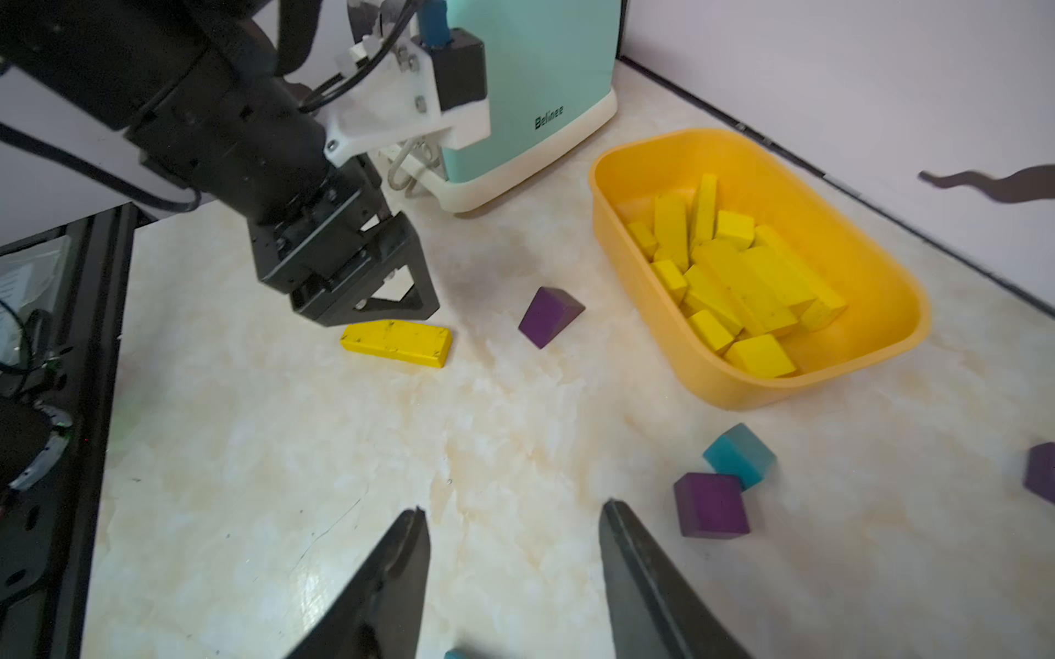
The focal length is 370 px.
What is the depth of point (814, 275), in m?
0.30
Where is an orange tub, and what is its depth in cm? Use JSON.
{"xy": [742, 393], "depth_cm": 23.6}
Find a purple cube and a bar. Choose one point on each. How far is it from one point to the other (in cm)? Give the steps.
Purple cube: pixel (710, 506), depth: about 21.5 cm
Bar: pixel (397, 342), depth: about 30.7 cm
Difference in the image plane: about 22.7 cm
Depth difference = 30.7 - 21.5 = 9.2 cm
Straight-line distance = sqrt(difference in the image plane^2 + depth difference^2) = sqrt(22.7^2 + 9.2^2) = 24.5 cm
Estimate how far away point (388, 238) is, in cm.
18.6
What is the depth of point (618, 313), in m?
0.33
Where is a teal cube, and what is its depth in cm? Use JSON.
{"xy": [739, 456], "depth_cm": 22.2}
